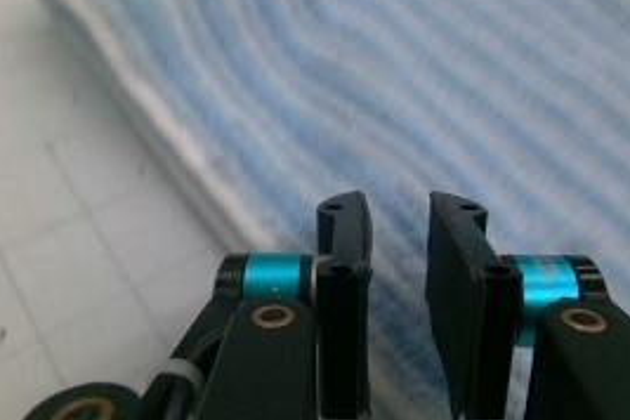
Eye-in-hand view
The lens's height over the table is 11.1 centimeters.
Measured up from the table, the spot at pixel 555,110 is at 0.0 centimeters.
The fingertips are 1.7 centimeters off the table.
